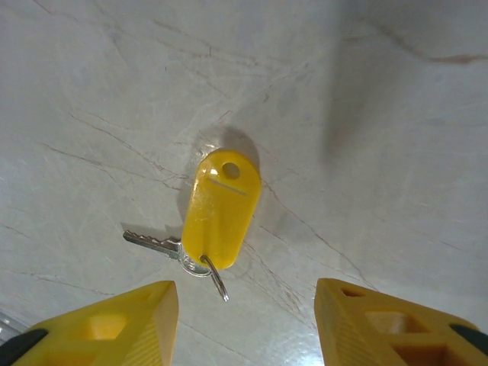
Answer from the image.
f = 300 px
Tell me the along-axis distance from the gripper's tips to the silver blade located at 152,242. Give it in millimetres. 32 millimetres.
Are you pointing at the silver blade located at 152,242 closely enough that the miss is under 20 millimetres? No.
